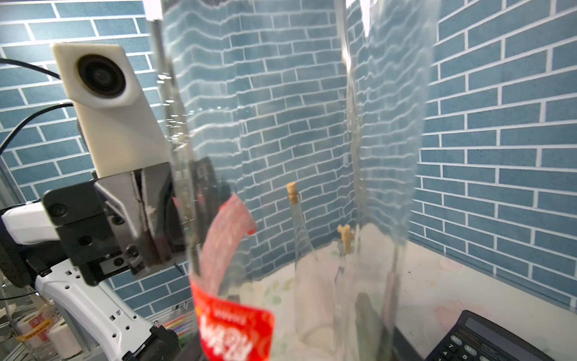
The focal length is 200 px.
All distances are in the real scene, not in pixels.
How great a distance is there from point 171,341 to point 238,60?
0.142 metres

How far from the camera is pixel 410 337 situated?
3.00 inches

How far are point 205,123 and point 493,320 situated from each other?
62.7 centimetres

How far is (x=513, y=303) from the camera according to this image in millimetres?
439

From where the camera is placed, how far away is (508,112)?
0.426m

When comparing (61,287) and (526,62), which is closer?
(61,287)

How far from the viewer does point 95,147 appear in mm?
138

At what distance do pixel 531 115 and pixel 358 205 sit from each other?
0.521 meters

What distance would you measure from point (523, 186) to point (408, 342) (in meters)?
0.581

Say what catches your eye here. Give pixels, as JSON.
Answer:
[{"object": "loose strip", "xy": [230, 225]}]

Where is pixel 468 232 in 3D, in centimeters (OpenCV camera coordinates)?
(49.3, 11.7, 56.3)

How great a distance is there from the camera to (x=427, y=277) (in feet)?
1.826

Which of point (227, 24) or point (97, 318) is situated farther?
point (97, 318)

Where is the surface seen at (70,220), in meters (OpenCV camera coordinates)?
(-0.163, 0.022, 0.149)

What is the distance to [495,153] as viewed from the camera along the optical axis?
0.462 m

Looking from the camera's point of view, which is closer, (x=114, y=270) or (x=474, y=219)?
(x=114, y=270)

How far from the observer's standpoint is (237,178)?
5.70 inches

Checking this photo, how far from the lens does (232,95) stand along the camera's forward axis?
13.7 cm
